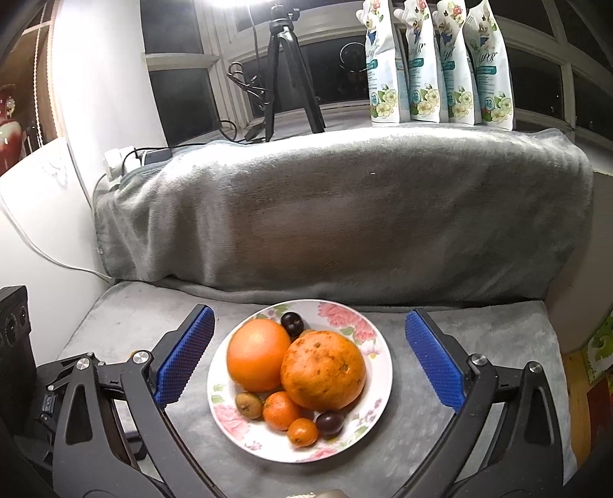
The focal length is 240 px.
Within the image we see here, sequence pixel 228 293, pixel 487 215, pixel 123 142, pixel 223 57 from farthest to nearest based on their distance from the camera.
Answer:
pixel 223 57 → pixel 123 142 → pixel 228 293 → pixel 487 215

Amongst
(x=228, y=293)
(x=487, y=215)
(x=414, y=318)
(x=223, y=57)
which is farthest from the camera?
(x=223, y=57)

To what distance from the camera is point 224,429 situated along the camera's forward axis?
0.489 feet

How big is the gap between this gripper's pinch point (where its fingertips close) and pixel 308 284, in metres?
0.166

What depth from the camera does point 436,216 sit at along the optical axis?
0.631 ft

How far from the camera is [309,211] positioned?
0.226 m

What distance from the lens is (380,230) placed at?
0.715 feet

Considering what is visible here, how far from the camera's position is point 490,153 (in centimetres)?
14.6

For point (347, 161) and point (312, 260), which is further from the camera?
point (312, 260)

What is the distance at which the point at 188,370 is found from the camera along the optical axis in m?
0.078

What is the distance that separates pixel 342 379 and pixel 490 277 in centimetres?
19.5

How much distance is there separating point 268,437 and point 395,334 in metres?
0.170

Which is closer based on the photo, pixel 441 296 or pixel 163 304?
pixel 441 296

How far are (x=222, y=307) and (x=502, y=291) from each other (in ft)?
1.245

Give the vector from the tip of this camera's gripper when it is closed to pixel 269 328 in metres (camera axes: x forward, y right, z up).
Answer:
(0.078, -0.037, -0.044)

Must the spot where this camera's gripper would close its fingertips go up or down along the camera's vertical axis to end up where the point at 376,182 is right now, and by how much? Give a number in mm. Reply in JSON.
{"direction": "up", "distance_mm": 87}

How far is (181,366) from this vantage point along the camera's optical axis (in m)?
0.073

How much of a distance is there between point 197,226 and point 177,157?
10.4 cm

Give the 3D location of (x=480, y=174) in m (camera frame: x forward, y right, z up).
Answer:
(0.157, 0.147, 0.058)

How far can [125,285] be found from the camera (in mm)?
413

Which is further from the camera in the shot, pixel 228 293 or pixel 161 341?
pixel 228 293

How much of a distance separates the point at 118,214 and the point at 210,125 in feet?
2.349

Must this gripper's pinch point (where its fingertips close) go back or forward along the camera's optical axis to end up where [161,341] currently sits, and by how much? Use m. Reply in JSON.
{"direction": "back", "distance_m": 0.053}

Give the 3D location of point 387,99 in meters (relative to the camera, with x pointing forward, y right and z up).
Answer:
(0.291, 0.118, 0.211)

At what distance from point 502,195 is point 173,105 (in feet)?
3.096

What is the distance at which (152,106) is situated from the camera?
51.1cm

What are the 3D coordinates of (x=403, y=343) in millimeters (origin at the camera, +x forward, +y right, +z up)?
(223, 102, -109)
